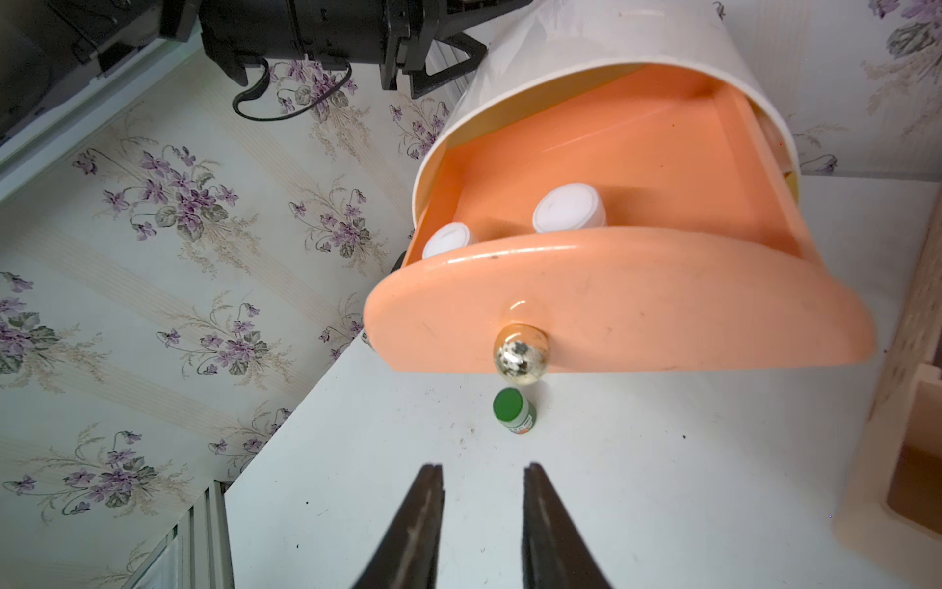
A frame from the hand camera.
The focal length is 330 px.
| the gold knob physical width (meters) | 0.021 |
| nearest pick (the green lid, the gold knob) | gold knob |
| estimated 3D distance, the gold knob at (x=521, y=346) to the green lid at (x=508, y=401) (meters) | 0.206 |
